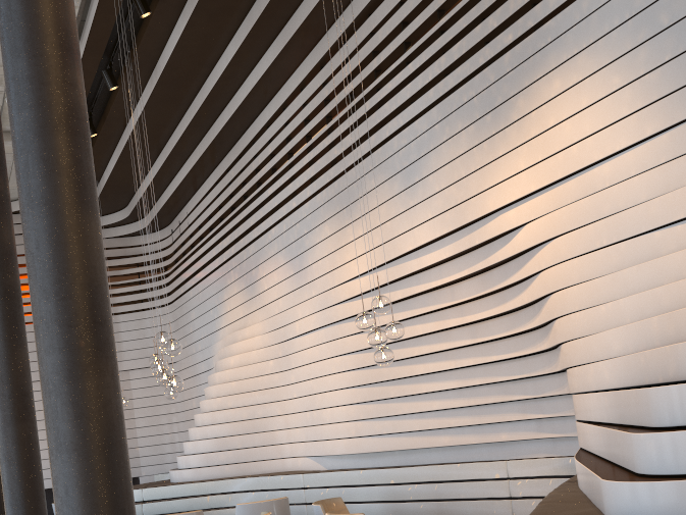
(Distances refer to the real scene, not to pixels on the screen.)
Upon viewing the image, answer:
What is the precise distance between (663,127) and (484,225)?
6.35 feet

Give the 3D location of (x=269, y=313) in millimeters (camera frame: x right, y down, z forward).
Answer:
(-940, 716, 11510)

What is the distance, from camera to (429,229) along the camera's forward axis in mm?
7842

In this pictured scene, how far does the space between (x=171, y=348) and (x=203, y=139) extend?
5.21 meters

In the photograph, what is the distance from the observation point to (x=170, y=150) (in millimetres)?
13106

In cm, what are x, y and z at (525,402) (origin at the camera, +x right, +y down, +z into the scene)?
(160, 127, 787)

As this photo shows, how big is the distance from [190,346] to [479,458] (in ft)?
25.4

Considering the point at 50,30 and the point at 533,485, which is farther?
the point at 533,485

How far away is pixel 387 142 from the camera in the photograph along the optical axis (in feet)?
27.8

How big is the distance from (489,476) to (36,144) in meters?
5.53

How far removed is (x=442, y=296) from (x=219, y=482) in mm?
4534

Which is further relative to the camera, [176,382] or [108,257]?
[108,257]

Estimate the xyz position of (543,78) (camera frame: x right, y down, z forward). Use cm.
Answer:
(135, -119, 642)

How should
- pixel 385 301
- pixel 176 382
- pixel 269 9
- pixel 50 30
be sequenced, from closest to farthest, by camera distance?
pixel 50 30 → pixel 385 301 → pixel 176 382 → pixel 269 9

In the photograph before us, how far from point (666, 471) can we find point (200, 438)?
9.01m

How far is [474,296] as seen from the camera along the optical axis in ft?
25.2

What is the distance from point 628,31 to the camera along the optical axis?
18.7 feet

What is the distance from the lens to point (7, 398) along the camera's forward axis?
8029 millimetres

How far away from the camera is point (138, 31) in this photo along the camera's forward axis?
10481mm

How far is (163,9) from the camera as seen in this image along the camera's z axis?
386 inches

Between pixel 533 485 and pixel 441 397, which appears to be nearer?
pixel 533 485

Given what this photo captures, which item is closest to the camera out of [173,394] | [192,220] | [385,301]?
[385,301]

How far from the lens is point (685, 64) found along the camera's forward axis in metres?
5.30
